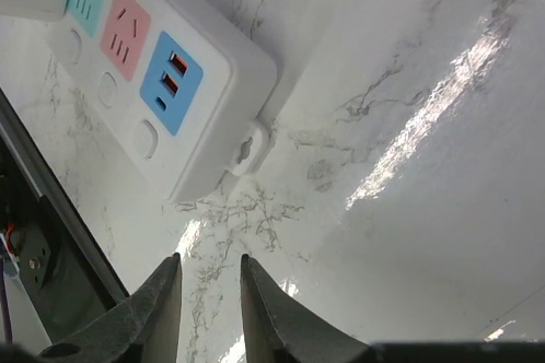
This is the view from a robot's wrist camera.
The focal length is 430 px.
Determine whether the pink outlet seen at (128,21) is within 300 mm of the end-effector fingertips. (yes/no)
yes
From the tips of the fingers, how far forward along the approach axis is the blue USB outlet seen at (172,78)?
approx. 0.083 m
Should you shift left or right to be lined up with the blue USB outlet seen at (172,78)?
left
